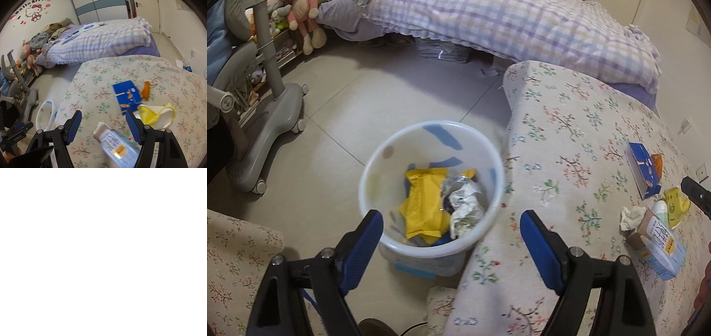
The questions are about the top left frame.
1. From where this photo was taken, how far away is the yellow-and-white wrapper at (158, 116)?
124 millimetres
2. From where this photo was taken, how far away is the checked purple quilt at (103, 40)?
403 millimetres
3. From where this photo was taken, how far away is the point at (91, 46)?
458 millimetres
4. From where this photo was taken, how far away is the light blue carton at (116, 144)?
132 millimetres
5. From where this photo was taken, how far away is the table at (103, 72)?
336 millimetres
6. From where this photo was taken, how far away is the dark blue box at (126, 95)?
229 millimetres
